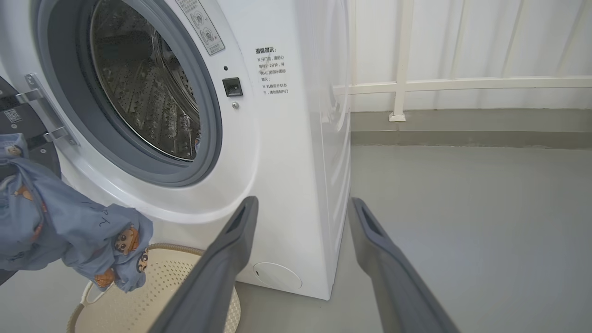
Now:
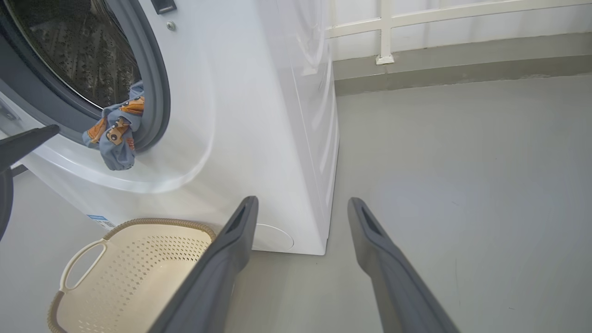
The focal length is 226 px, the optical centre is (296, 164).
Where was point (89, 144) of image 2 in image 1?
[142, 177]
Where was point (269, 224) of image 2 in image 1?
[282, 263]
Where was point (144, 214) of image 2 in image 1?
[169, 240]
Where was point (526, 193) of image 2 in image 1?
[524, 260]
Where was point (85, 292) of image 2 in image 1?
[103, 307]
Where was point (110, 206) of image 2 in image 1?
hidden
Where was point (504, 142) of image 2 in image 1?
[506, 208]
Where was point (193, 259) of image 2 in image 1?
hidden
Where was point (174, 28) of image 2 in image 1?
[237, 107]
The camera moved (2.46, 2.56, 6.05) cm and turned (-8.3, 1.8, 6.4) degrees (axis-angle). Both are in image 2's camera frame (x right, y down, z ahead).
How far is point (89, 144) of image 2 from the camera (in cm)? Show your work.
In image 1: (142, 177)
Lens distortion: too large to triangulate
Depth by eye ~ 31.4 cm
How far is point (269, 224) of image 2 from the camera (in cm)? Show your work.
In image 1: (282, 263)
Lens distortion: small
Corrected for the turn = (282, 263) rotated by (8.3, -1.8, -6.4) degrees = (285, 228)
Shift in x = 285 - 269 = 16 px
Pixels from centre = 285 - 296 = -11 px
Depth = (focal length * move right - pixels from centre * move ahead) / shift = (226 * 2.46 - (-11) * 6.05) / 16 = (555.96 - (-66.55)) / 16 = 622.51 / 16 = 38.9 cm
